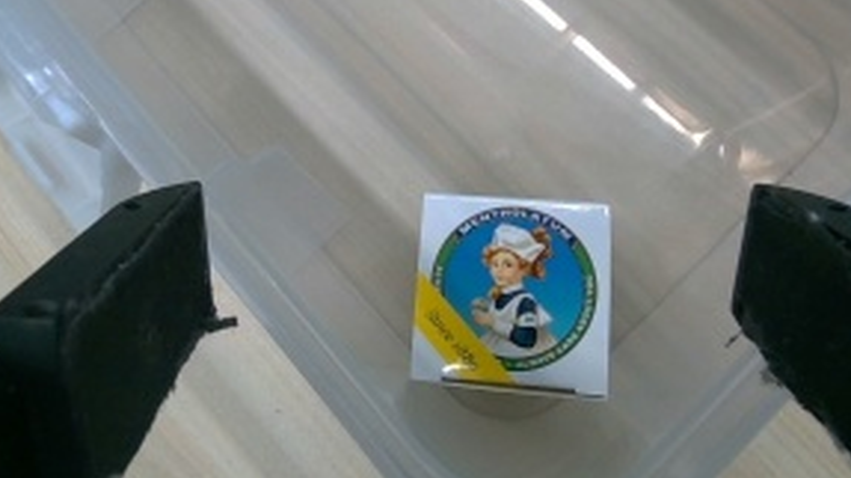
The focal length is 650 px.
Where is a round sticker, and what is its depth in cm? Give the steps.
Position in the image: (514, 268)
Edges: (468, 217), (577, 343)
Size in pixels = sqrt((577 - 468)**2 + (343 - 217)**2) = 167 px
True size ~ 3.8 cm
Distance from the camera = focal length * true size / size in pixels = 650 * 3.8 / 167 = 14.8 cm
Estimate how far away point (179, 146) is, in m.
0.237
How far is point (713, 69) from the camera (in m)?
0.228
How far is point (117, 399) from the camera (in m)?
0.070
